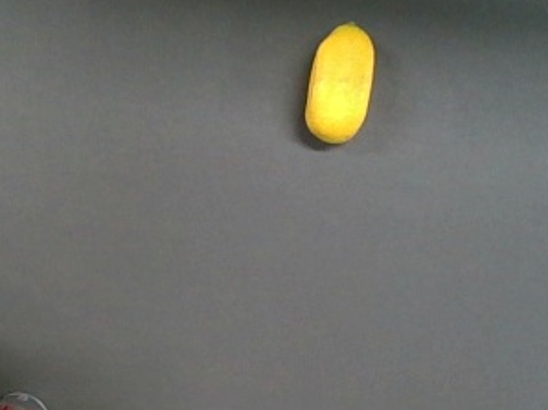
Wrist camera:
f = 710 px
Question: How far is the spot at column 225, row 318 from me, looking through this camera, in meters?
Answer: Roughly 0.586 meters.

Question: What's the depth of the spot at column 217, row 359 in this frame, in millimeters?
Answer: Roughly 586 millimeters from the viewpoint.

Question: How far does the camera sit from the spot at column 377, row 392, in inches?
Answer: Depth: 23.6 inches.

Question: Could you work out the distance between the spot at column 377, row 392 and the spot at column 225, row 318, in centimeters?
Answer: My estimate is 14.4 centimeters.

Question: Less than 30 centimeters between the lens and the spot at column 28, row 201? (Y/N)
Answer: N

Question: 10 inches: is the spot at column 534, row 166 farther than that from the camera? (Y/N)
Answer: Y

